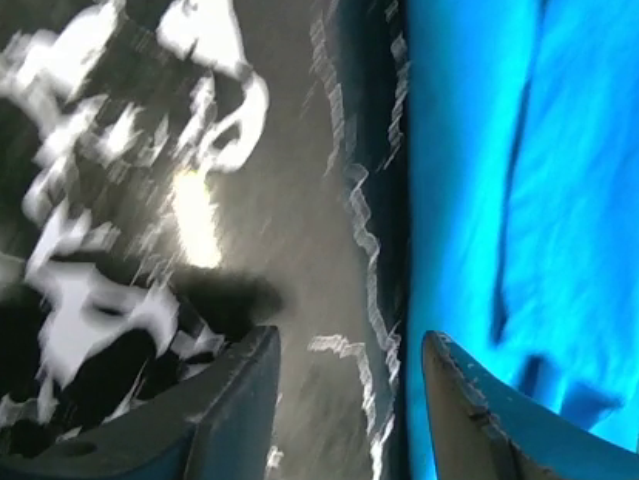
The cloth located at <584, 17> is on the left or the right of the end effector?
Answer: right
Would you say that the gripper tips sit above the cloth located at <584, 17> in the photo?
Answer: no
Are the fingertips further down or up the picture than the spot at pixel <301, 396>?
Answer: up
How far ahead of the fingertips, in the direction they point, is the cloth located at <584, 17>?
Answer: about 3.2in
